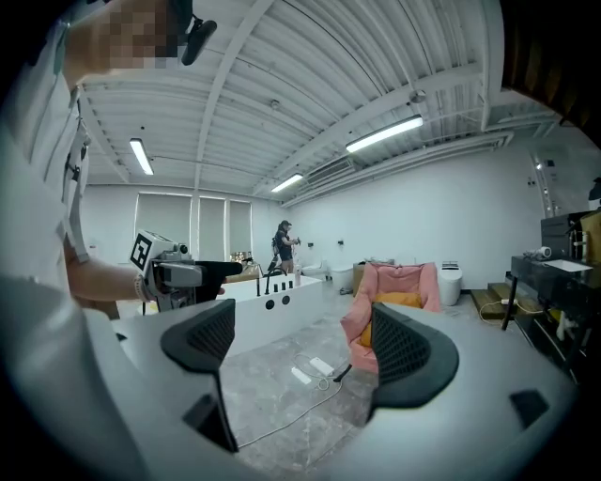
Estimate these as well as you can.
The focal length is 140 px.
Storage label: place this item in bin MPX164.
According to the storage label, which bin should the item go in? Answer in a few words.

Bin MPX164

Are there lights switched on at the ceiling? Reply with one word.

Yes

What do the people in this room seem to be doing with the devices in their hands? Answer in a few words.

Operating hand-held grippers, perhaps recording demonstrations

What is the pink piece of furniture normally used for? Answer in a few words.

Sitting on

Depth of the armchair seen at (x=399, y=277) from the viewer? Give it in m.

~1.05 meters

